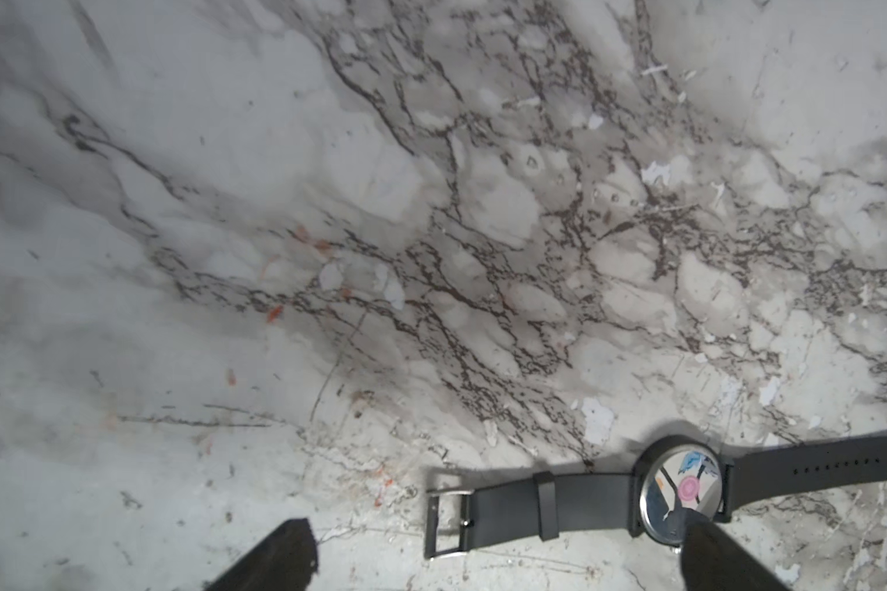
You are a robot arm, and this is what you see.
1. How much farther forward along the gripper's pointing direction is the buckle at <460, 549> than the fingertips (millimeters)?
approx. 27 mm
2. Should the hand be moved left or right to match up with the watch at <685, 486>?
right
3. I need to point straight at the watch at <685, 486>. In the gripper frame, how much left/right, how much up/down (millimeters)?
right: 76 mm, then down: 39 mm
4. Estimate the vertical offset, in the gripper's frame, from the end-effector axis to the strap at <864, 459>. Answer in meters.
down: 0.053 m
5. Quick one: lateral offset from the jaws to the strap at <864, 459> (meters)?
right: 0.176 m
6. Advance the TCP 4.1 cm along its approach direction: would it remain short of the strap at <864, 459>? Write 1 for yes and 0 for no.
1
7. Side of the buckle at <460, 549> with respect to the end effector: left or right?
left
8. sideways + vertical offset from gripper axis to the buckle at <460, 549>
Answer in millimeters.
left: 12 mm, then down: 44 mm
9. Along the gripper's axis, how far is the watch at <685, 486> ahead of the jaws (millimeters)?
approx. 48 mm
